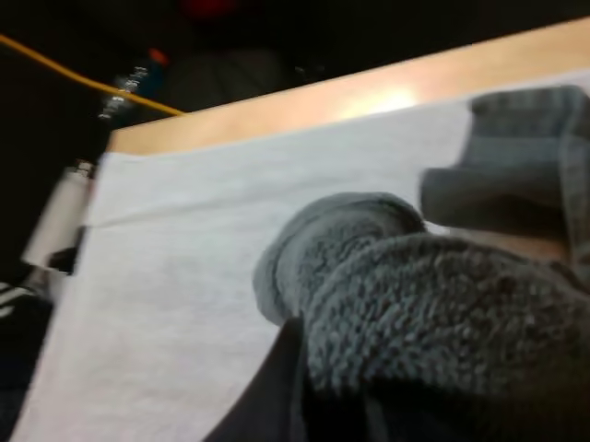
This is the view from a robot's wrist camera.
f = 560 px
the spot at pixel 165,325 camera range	61 centimeters
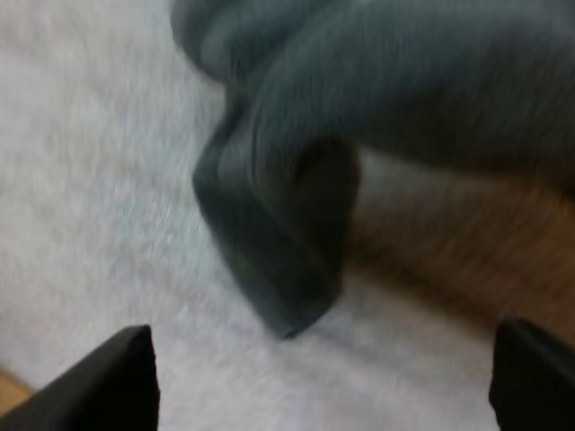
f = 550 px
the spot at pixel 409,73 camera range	19 centimeters
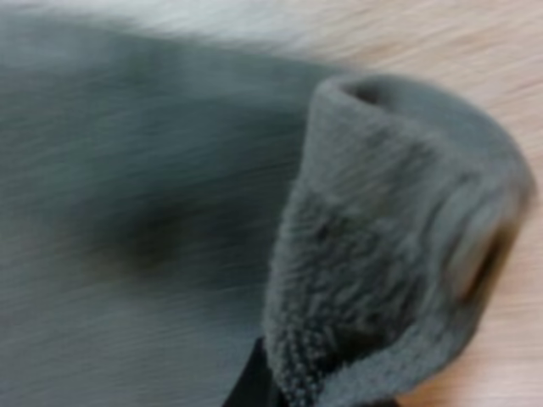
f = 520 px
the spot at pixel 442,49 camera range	14 centimeters
